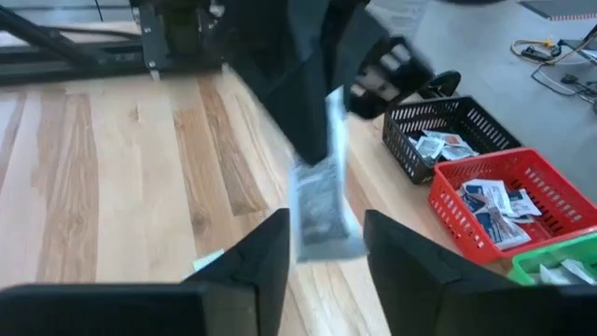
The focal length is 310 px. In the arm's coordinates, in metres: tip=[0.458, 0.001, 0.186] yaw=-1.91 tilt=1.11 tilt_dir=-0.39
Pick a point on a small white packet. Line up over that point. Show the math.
Small white packet: pixel (322, 200)
Going straight down, the gripper lands at: (329, 220)
Gap right in the picture ≈ -0.003 m
Gap up in the picture ≈ 0.008 m
Picture right, in the arm's axes = (cos(yaw), sin(yaw)) = (cos(-1.91), sin(-1.91)) = (-0.333, -0.943)
Picture up, in the arm's axes = (-sin(yaw), cos(yaw)) = (0.943, -0.333)
Move = gap right × picture right + gap up × picture up = -0.003 × (-0.333, -0.943) + 0.008 × (0.943, -0.333) = (0.009, 0.000) m
Goal = tip + move = (0.458, 0.001) + (0.009, 0.000) = (0.467, 0.001) m
Distance to move = √(0.009² + 0.000²) = 0.009 m
Lined up before the move (within 0.02 m)? 0.009 < 0.02, so yes
